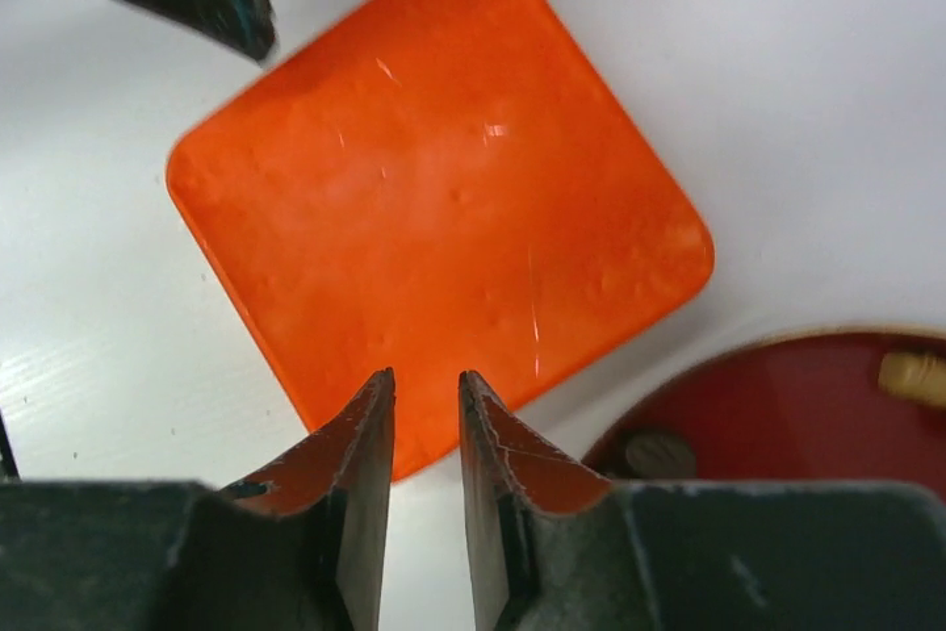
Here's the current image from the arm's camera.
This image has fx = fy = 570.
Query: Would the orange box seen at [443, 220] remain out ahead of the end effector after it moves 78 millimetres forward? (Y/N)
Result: Y
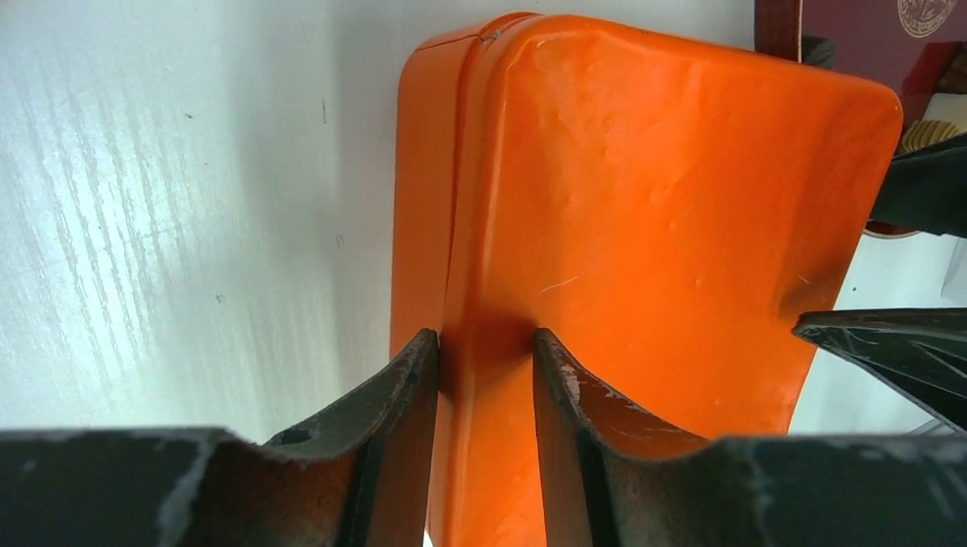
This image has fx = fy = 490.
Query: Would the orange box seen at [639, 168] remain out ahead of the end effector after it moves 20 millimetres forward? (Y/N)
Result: Y
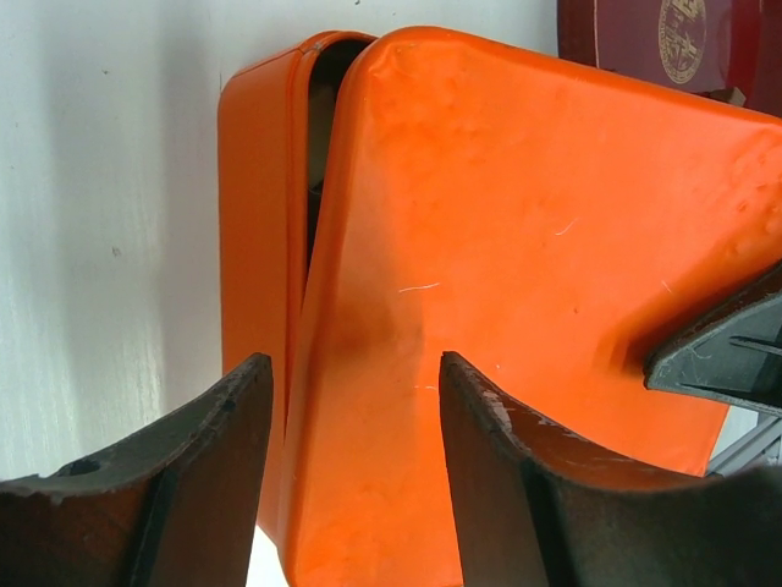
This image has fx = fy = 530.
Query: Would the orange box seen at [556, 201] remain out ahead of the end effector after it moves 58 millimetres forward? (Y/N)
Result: N
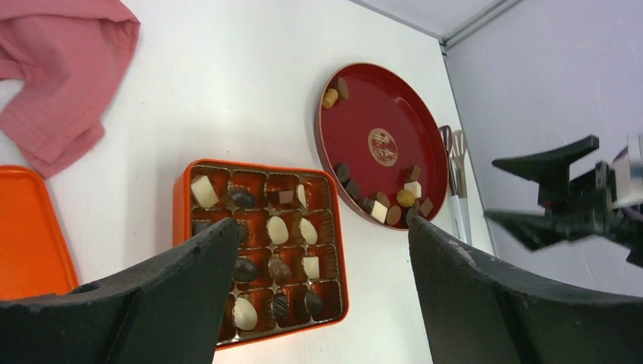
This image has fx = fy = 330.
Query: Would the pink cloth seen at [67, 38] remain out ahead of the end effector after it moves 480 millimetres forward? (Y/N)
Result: N
